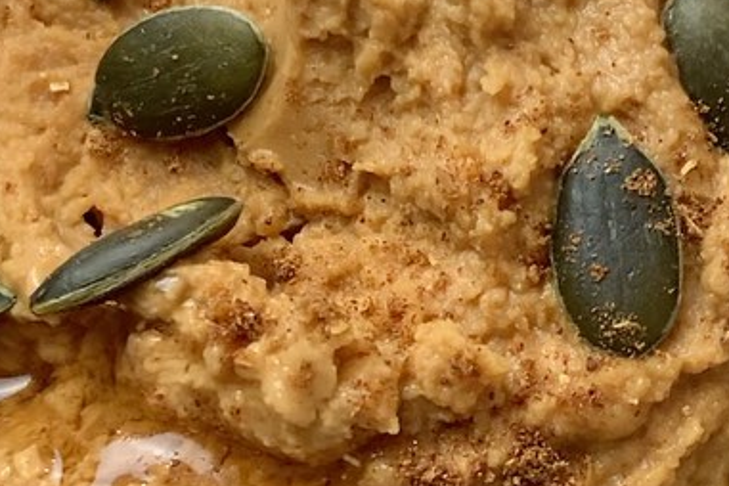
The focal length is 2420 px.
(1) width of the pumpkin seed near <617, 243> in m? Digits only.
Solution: 0.007
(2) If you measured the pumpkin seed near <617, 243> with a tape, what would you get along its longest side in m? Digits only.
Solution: 0.014
